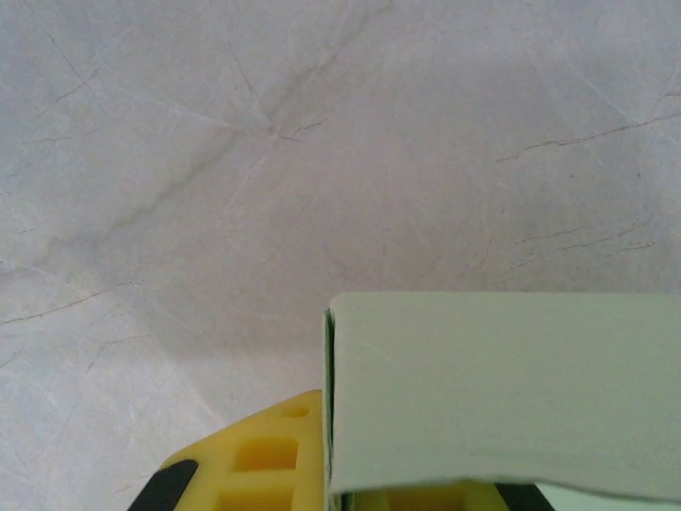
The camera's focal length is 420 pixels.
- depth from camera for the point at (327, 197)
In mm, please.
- 122 mm
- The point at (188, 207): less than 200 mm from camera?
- yes
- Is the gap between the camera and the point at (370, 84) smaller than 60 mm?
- no
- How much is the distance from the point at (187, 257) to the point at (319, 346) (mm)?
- 47 mm
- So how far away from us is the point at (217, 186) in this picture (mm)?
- 120 mm
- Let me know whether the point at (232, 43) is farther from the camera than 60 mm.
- yes
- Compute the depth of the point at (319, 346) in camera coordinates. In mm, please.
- 125 mm
